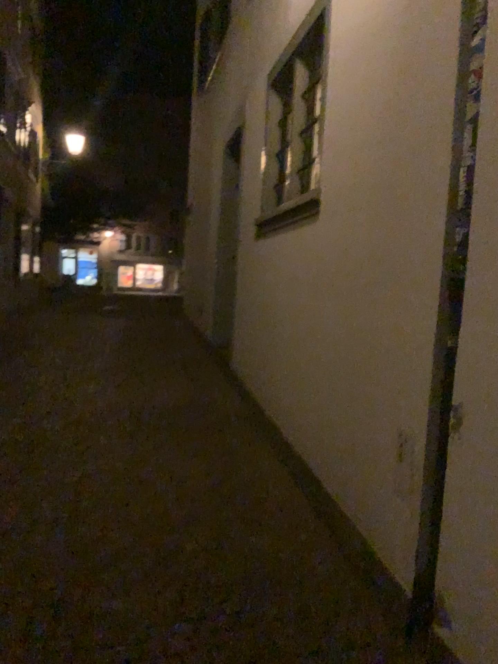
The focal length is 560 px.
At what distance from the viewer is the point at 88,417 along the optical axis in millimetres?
4895

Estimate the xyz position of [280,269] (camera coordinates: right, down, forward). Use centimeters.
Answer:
(25, -43, 432)

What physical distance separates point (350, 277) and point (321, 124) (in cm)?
111

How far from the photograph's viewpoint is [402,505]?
2227mm

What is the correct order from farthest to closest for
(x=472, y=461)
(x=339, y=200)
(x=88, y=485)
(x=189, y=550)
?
(x=88, y=485)
(x=339, y=200)
(x=189, y=550)
(x=472, y=461)

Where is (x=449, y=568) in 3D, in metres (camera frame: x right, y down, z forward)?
(0.68, 0.83, 1.90)

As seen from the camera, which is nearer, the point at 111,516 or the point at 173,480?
the point at 111,516

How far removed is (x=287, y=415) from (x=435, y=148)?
7.42 ft

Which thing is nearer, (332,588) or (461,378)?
(461,378)

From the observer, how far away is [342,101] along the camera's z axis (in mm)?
3100

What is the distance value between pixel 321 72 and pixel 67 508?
3059 millimetres

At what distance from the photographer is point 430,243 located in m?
2.13

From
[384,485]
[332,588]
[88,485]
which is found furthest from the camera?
[88,485]

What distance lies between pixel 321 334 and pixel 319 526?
1085 mm

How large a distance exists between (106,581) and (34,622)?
368 mm

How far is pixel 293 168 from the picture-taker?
4285mm

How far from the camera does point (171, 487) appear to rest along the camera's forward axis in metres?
3.59

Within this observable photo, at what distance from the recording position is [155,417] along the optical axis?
16.3ft

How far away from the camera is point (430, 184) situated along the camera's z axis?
2.14 meters

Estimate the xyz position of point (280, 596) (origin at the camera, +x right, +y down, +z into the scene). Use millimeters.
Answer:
(145, 1226, 2512)

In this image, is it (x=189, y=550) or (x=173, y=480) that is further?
(x=173, y=480)

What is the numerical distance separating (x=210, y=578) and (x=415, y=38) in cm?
254

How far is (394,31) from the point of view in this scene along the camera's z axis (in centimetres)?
248
